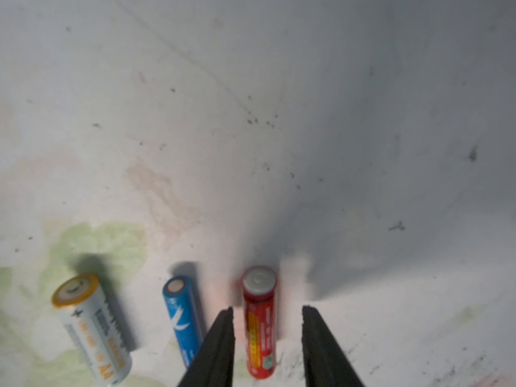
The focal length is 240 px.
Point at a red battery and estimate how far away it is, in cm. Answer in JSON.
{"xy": [259, 322], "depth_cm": 9.0}
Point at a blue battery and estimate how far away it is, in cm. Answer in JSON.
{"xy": [181, 315], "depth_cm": 9.1}
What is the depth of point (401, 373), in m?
0.127
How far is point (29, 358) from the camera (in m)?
0.113
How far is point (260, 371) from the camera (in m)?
0.102
